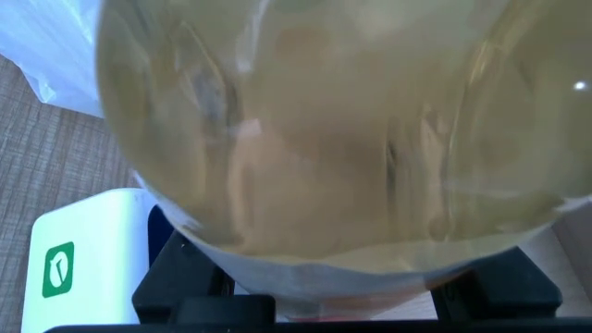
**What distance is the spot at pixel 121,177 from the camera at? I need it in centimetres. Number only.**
16

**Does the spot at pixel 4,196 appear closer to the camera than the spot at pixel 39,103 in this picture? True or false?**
True.

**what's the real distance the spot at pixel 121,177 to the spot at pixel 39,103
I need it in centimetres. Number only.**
5

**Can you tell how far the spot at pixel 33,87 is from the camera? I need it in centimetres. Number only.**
14

